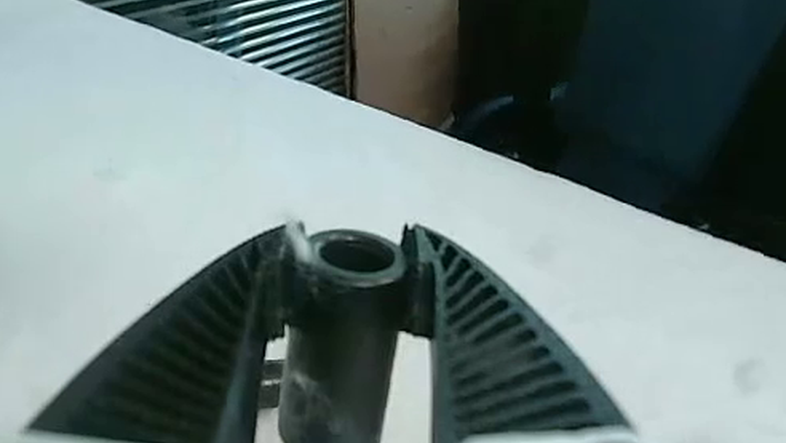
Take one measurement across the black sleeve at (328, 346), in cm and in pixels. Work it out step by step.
True size ≈ 1.9 cm
Endpoints: (288, 345), (395, 348)
Size in the image = √((395 − 288)² + (348 − 345)²) = 107 px
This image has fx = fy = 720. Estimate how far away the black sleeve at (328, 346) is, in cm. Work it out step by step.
Distance = focal length × true size ÷ size in the image = 720 × 1.9 ÷ 107 = 12.8 cm
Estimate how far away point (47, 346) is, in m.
0.298
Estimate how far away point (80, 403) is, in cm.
8.5
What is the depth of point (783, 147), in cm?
65.6
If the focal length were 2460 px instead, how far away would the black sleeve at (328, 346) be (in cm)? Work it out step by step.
Distance = focal length × true size ÷ size in the image = 2460 × 1.9 ÷ 107 = 43.7 cm
